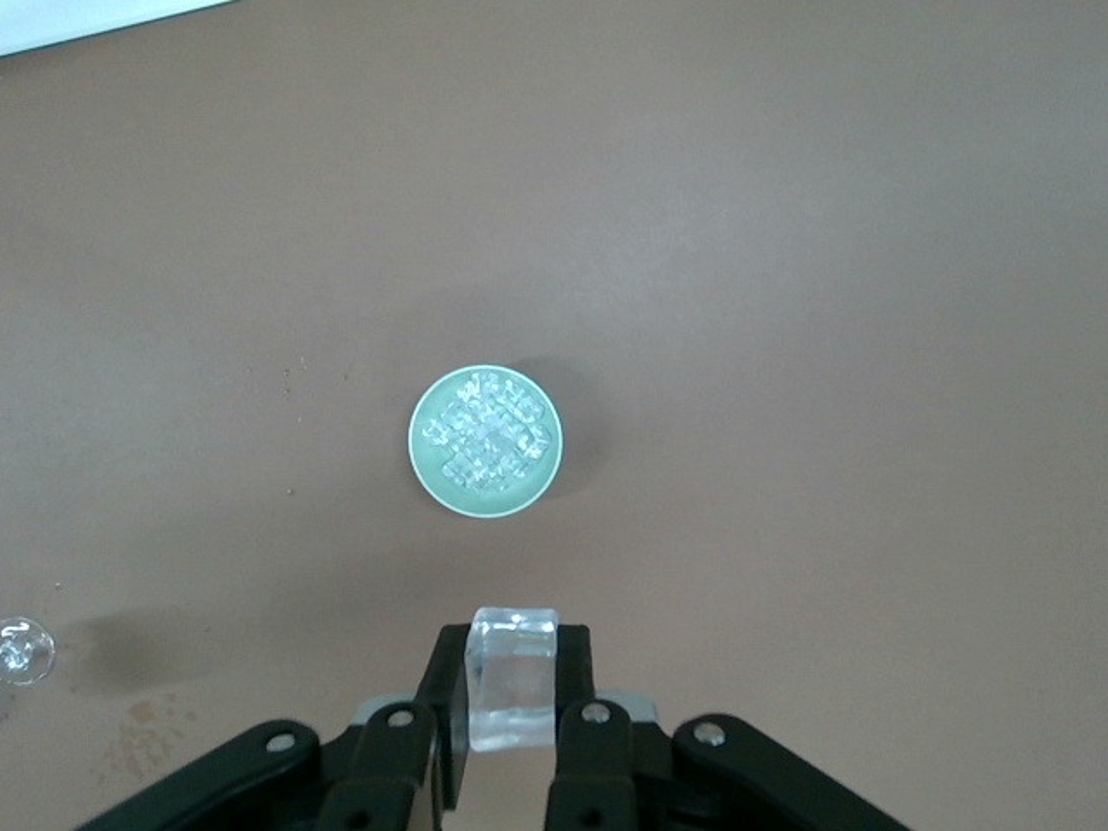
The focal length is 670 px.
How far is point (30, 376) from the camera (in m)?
0.63
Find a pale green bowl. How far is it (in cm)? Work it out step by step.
Location: (426, 454)
Opposite edges: (409, 442), (563, 442)
Size in pixels = 563 - 409 = 154 px
True size ~ 13.6 cm
Depth = focal length * true size / size in pixels = 670 * 13.6 / 154 = 59.2 cm
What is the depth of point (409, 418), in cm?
63.3
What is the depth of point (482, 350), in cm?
62.5
